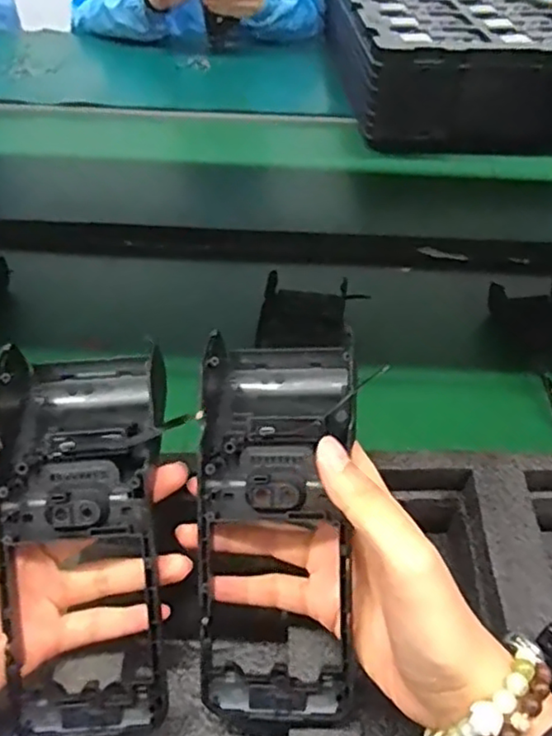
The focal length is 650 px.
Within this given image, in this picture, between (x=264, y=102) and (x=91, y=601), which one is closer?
(x=91, y=601)

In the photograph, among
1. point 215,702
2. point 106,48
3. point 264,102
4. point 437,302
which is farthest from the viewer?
point 106,48

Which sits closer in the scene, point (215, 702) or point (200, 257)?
point (215, 702)

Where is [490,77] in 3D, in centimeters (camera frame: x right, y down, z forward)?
(27.8, -37.7, 84.2)

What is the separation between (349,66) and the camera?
40.34 inches

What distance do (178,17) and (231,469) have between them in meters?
1.185

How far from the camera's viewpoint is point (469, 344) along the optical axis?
2.095 ft

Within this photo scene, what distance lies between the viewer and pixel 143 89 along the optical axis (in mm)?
1112

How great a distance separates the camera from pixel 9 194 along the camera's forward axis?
89.6 centimetres

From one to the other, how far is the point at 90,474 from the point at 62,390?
0.059 m

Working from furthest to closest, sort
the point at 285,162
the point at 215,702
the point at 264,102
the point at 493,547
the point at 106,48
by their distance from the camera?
the point at 106,48, the point at 264,102, the point at 285,162, the point at 493,547, the point at 215,702

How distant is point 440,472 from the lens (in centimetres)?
40.4

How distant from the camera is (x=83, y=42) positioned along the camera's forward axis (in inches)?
47.60

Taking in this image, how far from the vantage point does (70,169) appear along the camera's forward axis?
3.031ft

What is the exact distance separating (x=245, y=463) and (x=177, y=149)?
72.6cm

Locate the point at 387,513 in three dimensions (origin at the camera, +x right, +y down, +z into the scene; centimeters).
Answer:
(4.5, 5.9, 26.2)

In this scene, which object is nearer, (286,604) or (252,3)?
(286,604)

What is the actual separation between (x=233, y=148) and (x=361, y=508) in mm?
781

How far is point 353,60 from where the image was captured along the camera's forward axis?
102.1 cm

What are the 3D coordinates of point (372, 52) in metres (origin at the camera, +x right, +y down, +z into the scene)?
(0.125, -0.406, 0.845)

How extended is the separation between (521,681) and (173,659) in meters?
0.183

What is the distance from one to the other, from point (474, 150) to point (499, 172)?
47mm

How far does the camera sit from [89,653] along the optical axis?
1.076 ft
